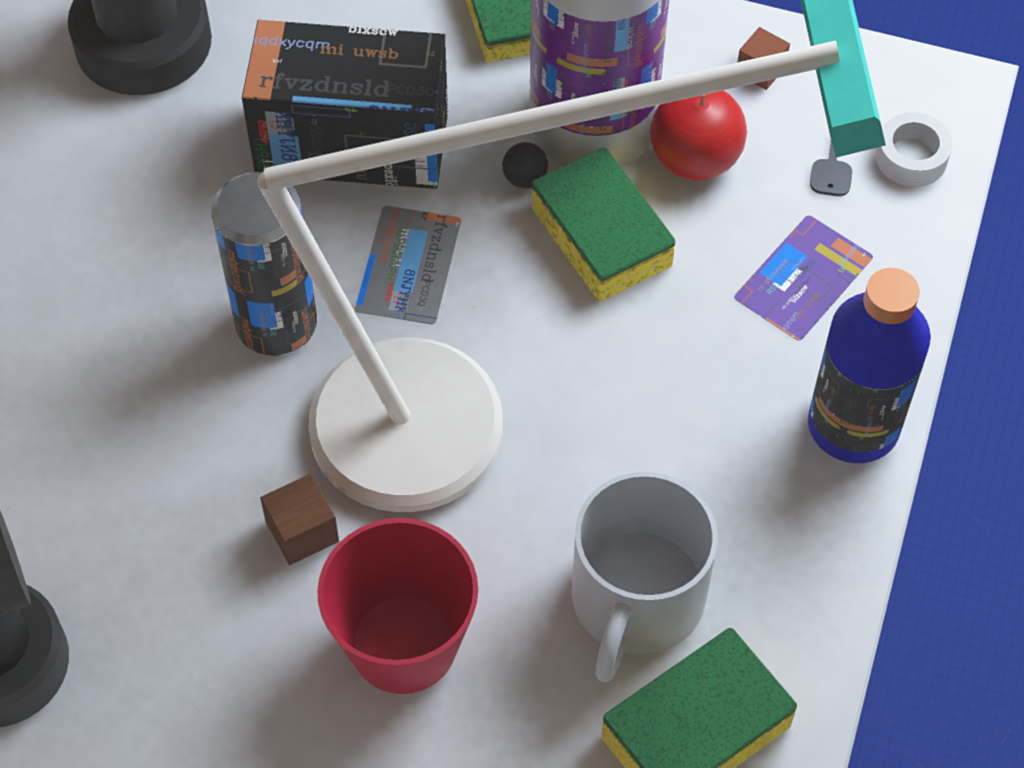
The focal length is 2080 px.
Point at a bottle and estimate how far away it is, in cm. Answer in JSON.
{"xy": [870, 369], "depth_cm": 120.2}
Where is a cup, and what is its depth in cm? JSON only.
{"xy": [398, 601], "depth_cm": 124.2}
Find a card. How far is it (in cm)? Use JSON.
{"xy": [408, 265], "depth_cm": 136.8}
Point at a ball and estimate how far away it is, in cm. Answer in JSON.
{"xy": [524, 164], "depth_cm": 137.6}
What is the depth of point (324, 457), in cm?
127.7
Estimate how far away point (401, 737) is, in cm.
120.2
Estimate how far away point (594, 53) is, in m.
1.301
